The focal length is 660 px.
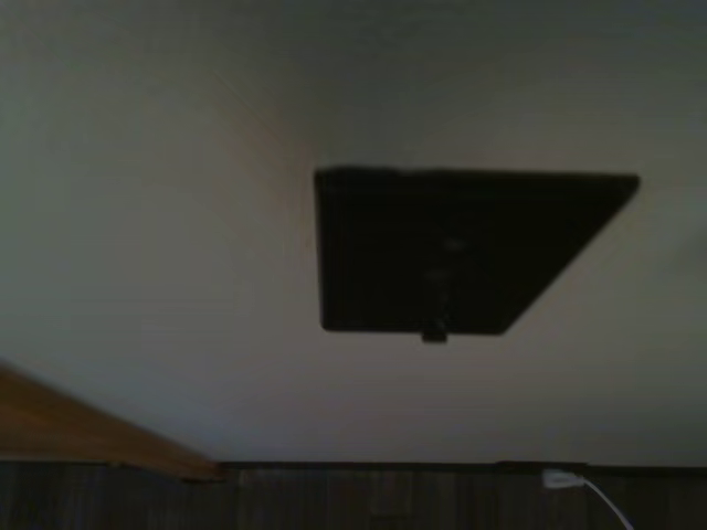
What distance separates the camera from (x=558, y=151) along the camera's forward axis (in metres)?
0.138

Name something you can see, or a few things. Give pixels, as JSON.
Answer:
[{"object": "switch", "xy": [465, 248]}]

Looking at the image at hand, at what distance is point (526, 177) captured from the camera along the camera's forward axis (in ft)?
0.470

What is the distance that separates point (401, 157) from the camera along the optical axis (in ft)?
0.460
